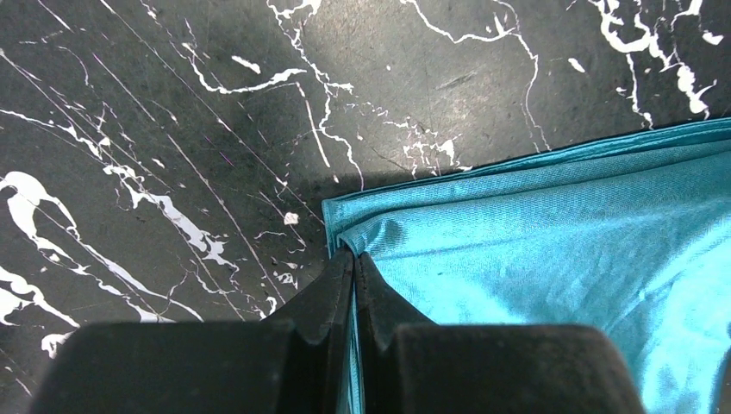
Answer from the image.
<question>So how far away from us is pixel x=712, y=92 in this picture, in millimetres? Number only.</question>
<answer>181</answer>
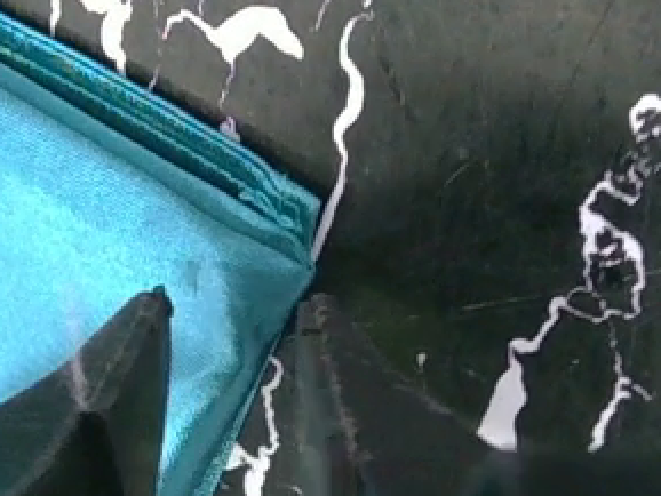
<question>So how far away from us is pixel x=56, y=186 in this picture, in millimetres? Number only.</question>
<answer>170</answer>
